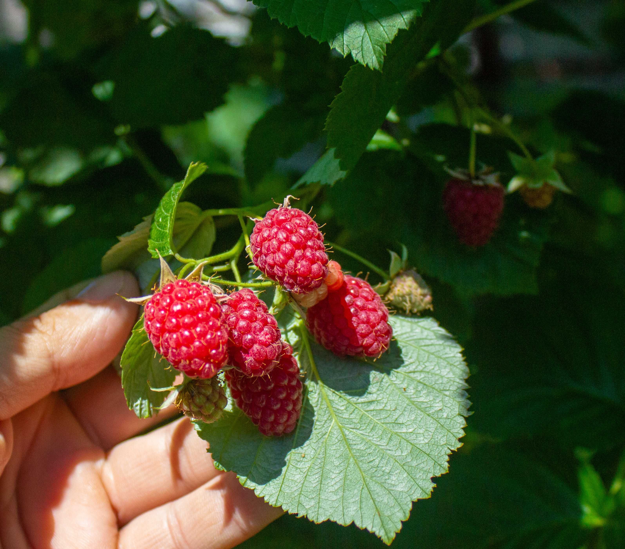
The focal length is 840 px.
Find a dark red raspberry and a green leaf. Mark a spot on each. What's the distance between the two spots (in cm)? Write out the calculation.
Dark red raspberry: pixel (187, 327), depth ~ 19.3 cm
Green leaf: pixel (357, 433), depth ~ 22.3 cm
Offset in the image plane ~ 5.1 cm
Depth offset = 22.3 - 19.3 = 3.0 cm
Distance = sqrt(offset in the image plane**2 + depth offset**2) = sqrt(5.1**2 + 3.0**2) = 5.9 cm
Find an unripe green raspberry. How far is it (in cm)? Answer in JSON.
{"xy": [202, 399], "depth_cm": 20.2}
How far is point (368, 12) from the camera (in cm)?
20.6
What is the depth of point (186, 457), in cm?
28.3
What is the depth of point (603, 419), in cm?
31.4
